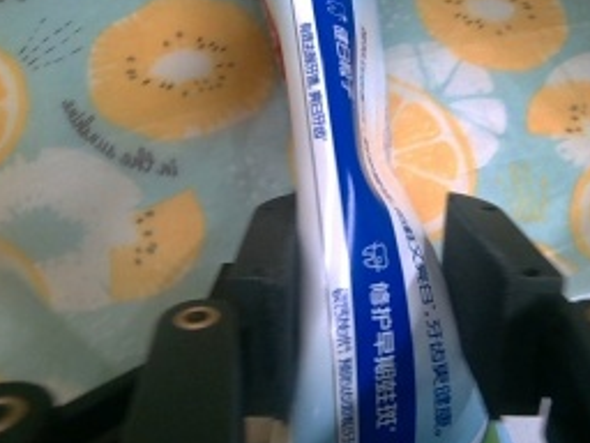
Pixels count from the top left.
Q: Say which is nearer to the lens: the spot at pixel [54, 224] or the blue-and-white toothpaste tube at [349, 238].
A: blue-and-white toothpaste tube at [349, 238]
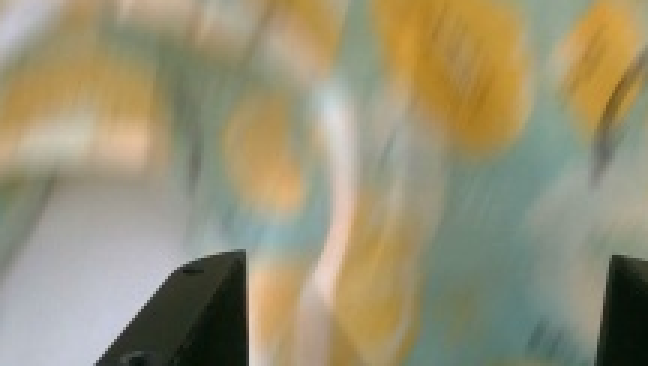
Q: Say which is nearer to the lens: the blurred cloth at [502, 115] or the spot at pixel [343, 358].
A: spot at pixel [343, 358]
